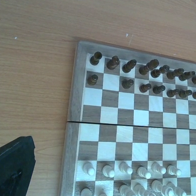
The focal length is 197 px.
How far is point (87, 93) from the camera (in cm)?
33.5
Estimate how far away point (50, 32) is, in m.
0.361
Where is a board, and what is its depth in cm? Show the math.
Pixel: (125, 157)
Edges: (136, 51), (136, 182)
Size in pixels = 182 - 51 = 131 px
Physical size: about 23.6 cm
Distance = focal length * physical size / size in pixels = 197 * 23.6 / 131 = 35.5 cm
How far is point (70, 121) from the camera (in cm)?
31.6
